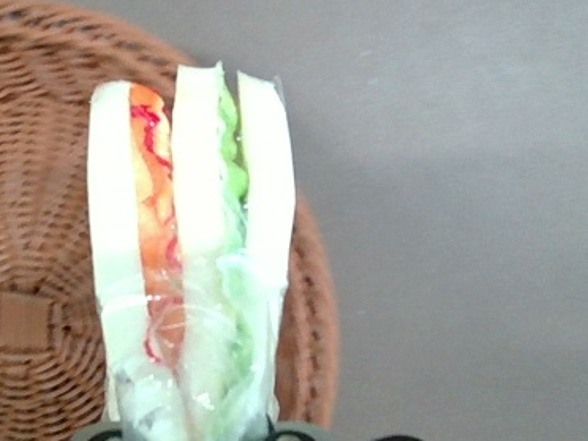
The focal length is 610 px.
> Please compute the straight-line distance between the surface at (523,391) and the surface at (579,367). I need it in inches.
1.2 inches
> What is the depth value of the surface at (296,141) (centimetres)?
30.5 centimetres
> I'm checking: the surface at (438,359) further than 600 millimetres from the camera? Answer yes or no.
No
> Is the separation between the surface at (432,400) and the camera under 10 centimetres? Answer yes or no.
No
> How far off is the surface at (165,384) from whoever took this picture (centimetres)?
12.5 centimetres
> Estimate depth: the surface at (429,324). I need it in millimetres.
313 millimetres
